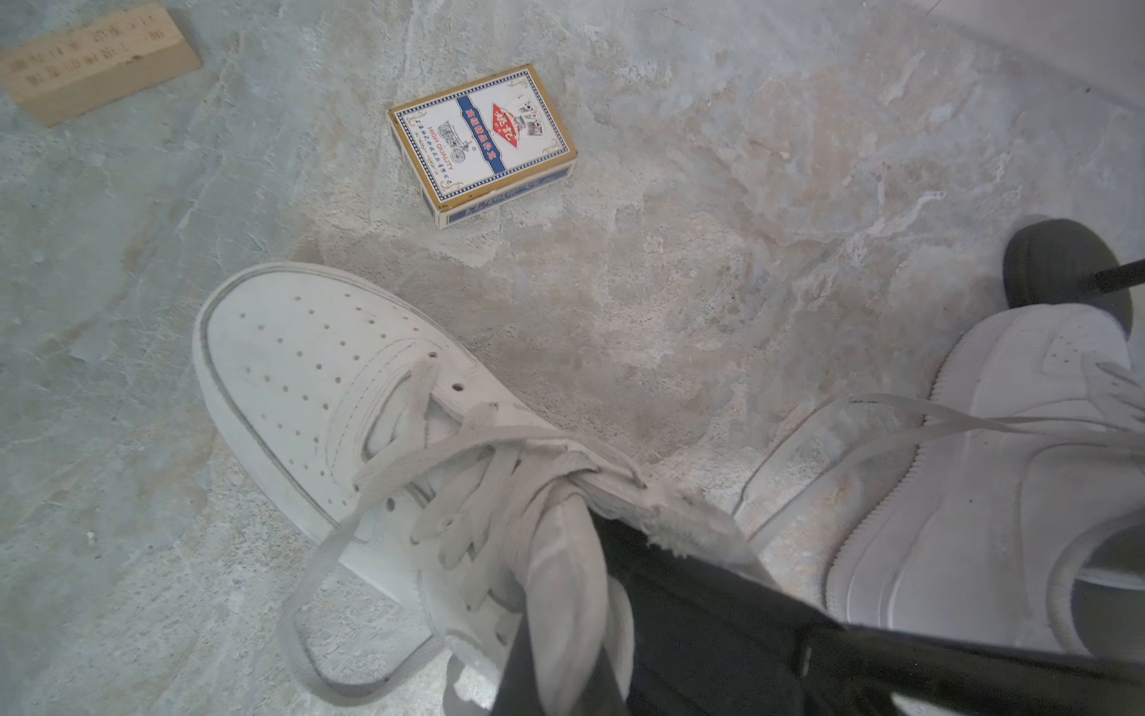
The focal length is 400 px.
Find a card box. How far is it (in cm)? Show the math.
Position in the image: (483, 145)
Opposite edges: (414, 169), (555, 111)
Span in pixels = sqrt((555 - 414)^2 + (169 - 111)^2) = 152 px
Real span ≈ 8.5 cm
Distance = focal length * real span / span in pixels = 400 * 8.5 / 152 = 22.4 cm
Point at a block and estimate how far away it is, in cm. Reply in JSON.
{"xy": [92, 62], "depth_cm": 18.5}
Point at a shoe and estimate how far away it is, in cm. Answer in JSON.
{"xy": [296, 348], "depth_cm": 15.0}
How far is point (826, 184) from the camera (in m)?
0.275
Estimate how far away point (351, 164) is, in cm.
21.4
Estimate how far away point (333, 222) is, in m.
0.207
